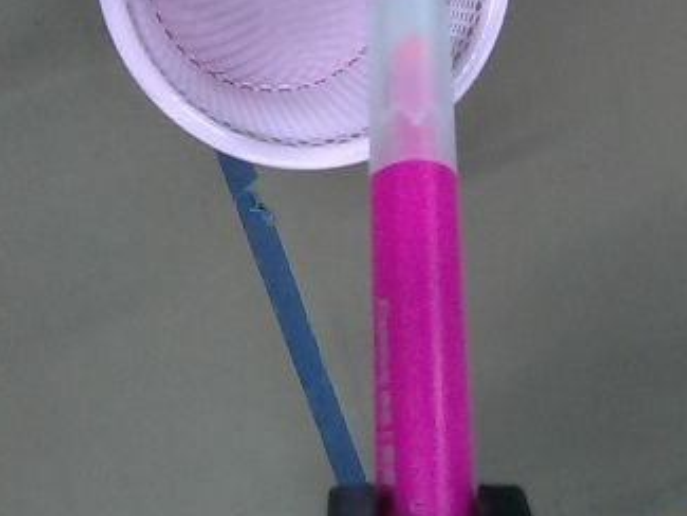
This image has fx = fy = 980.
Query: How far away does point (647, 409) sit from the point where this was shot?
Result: 36.6 centimeters
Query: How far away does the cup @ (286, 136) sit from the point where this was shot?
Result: 23.1 centimeters
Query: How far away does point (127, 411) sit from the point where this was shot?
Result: 33.5 centimeters
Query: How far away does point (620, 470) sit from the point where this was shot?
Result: 37.2 centimeters
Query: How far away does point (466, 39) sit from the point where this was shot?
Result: 22.2 centimeters
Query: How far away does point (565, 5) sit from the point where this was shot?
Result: 31.8 centimeters
